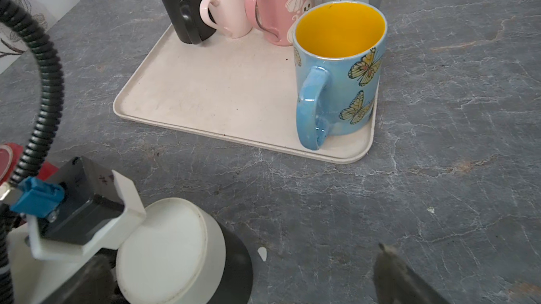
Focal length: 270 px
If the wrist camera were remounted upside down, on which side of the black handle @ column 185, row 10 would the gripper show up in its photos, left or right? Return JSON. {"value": "left"}
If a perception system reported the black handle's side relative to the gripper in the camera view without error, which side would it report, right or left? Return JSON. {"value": "left"}
